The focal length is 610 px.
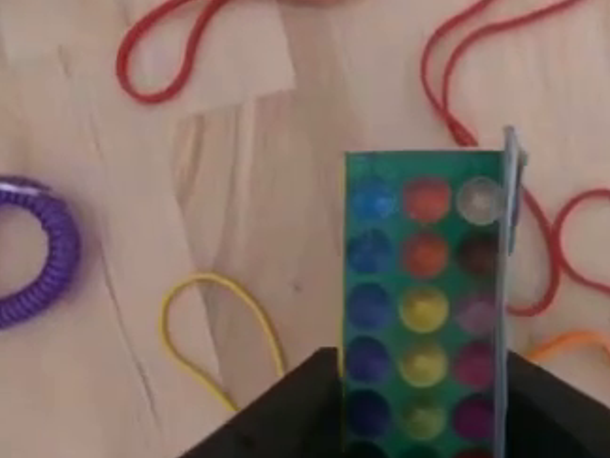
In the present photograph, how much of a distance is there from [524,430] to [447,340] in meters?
0.017

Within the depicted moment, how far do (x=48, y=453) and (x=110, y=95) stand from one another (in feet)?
0.395

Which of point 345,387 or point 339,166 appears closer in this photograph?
point 345,387

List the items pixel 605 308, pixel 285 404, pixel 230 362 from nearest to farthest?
pixel 285 404
pixel 605 308
pixel 230 362

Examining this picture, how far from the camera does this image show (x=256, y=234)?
197mm

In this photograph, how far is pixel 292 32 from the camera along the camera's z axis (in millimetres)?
196

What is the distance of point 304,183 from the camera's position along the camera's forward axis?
19.4 cm

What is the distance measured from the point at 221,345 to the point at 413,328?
0.385 feet

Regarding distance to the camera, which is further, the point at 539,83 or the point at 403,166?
the point at 539,83

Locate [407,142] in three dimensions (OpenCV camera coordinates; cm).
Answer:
(3.2, -2.6, 18.8)

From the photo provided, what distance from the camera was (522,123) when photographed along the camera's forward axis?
18.1cm

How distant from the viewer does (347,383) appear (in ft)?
0.301

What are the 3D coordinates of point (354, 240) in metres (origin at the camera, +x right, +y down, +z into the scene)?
(0.008, 0.002, 0.094)

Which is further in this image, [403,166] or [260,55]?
[260,55]

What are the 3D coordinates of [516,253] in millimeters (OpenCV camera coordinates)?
(64, 7, 180)

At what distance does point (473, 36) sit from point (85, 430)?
0.177 m

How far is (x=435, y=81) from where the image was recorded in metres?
0.187

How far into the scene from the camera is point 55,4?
21.3 centimetres

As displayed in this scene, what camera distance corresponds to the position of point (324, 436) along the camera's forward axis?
0.082m

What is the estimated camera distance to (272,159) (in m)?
0.196

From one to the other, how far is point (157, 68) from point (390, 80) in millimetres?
75

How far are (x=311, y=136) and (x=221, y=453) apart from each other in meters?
0.138

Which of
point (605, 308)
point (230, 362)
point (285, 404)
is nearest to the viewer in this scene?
point (285, 404)
